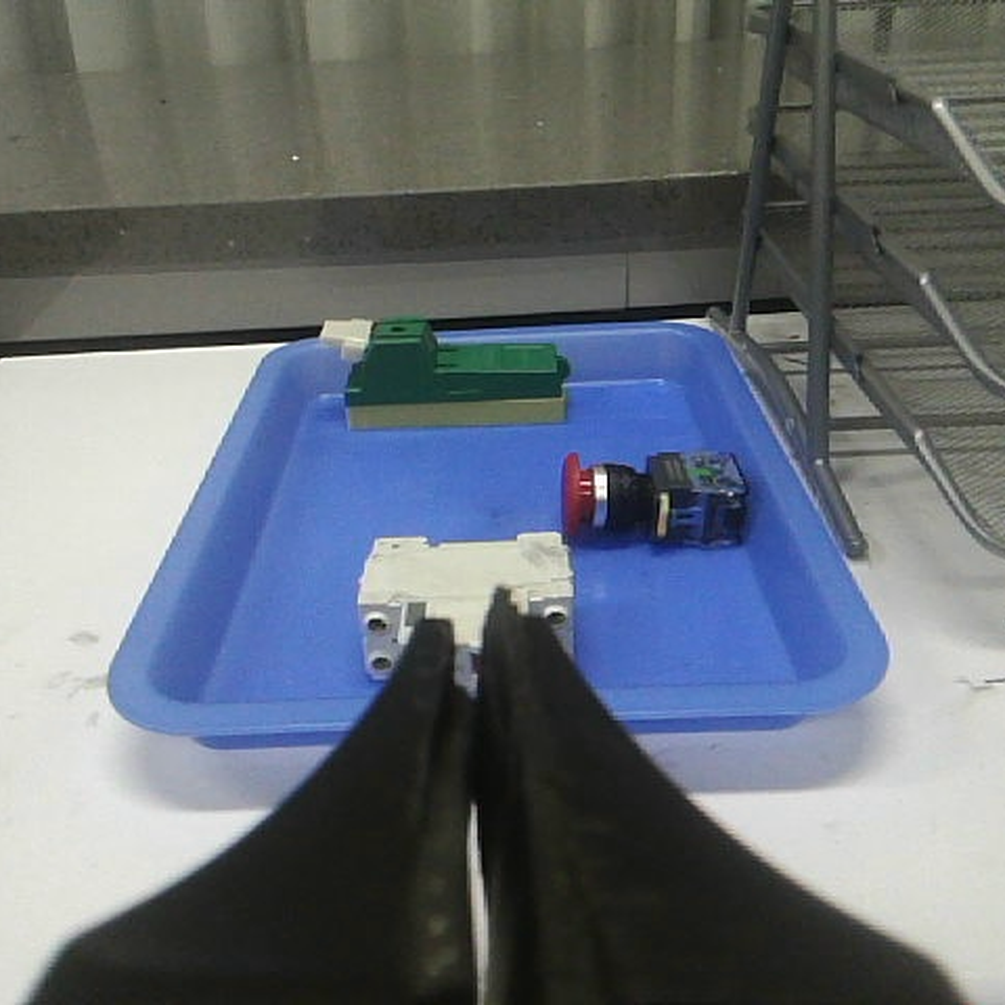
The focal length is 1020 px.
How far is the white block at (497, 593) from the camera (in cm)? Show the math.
Real size ≈ 7.7 cm
Edges: (358, 611), (574, 584)
Size in the image = √((574 - 358)² + (611 - 584)²) = 218 px
Depth = focal length × real size / size in the image = 1020 × 7.7 / 218 = 36.0 cm
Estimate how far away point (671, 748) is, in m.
0.34
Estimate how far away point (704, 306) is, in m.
0.69
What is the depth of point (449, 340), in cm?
58.5
